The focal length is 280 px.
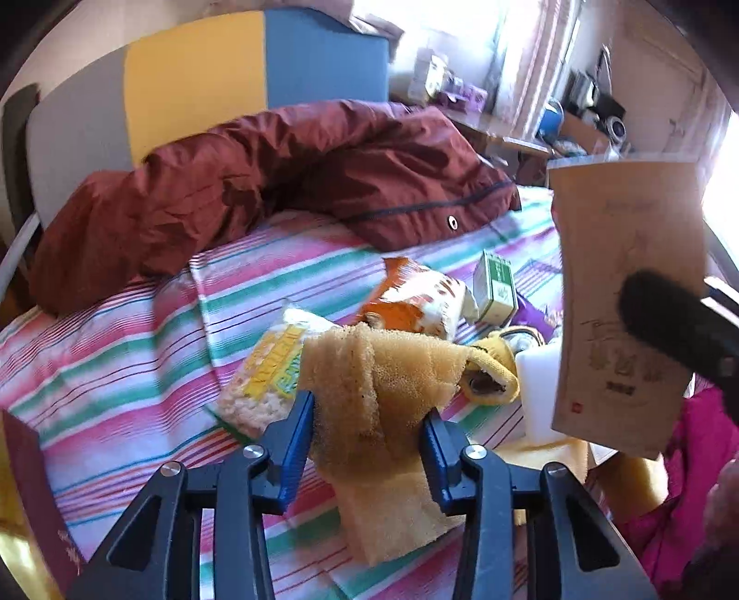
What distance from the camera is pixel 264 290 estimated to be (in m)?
0.227

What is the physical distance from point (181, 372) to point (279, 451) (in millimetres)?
145

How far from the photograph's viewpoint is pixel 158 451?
141 mm

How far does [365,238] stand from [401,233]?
0.123 ft

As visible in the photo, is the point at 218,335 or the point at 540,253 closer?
the point at 218,335

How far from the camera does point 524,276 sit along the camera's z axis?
29.5cm

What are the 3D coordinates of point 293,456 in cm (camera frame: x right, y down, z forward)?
(-2.1, 4.0, 7.6)

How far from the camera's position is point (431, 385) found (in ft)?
0.316

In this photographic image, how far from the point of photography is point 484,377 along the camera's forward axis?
0.181 m

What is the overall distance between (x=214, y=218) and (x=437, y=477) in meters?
0.256

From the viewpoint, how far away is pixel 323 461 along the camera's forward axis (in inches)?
3.87

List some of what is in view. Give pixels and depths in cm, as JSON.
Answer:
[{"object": "striped sheet", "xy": [137, 332], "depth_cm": 18.9}, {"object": "dark red jacket", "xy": [276, 184], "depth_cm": 26.3}, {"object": "yellow sponge cloth", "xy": [366, 398], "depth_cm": 9.1}, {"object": "orange-and-white packet", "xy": [415, 299], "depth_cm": 16.7}, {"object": "small green-and-white carton", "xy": [495, 285], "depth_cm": 23.1}]

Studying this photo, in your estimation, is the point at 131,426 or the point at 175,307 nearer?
the point at 131,426

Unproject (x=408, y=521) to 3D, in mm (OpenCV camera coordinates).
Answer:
(20, 90, 105)

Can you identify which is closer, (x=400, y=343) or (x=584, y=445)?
(x=400, y=343)

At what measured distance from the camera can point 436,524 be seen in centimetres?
10.6

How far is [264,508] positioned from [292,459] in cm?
1.8

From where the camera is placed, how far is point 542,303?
0.899ft
